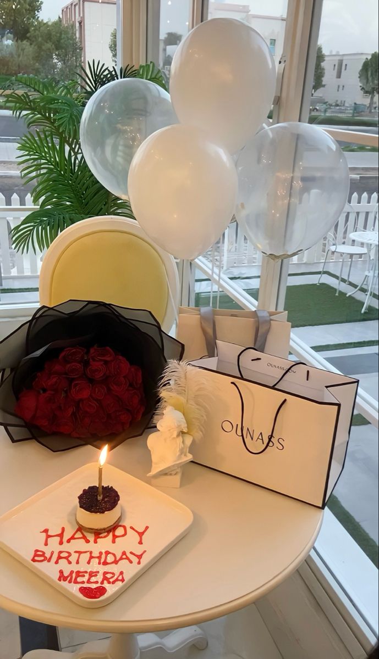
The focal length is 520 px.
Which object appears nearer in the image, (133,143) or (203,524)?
(203,524)

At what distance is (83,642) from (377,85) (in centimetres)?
167

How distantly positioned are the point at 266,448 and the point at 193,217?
478 millimetres

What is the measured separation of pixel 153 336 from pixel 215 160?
381 mm

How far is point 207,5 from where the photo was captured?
2.19 m

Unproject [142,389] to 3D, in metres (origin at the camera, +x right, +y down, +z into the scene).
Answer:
(-0.10, 0.12, 1.06)

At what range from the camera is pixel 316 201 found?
3.64ft

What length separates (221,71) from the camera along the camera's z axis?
40.5 inches

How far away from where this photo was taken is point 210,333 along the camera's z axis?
112 centimetres

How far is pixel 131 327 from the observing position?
1.07m

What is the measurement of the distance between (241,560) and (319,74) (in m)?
1.27

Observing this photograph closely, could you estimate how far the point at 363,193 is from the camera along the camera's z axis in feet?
4.35

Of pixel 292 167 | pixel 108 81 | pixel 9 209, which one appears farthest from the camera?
pixel 9 209

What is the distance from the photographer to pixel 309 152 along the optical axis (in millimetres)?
1091

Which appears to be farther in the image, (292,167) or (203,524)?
(292,167)

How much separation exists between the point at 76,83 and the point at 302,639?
6.91 ft

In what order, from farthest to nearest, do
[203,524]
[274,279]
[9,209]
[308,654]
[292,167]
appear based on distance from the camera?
1. [9,209]
2. [274,279]
3. [308,654]
4. [292,167]
5. [203,524]

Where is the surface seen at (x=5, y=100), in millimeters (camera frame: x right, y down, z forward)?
(-772, -962, 2168)

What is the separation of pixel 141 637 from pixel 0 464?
0.75 m

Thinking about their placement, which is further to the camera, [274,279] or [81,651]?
[274,279]

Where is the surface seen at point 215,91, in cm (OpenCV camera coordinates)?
(5, -48, 104)

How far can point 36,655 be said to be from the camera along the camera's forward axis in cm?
127

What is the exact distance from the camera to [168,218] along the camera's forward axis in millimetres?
1063
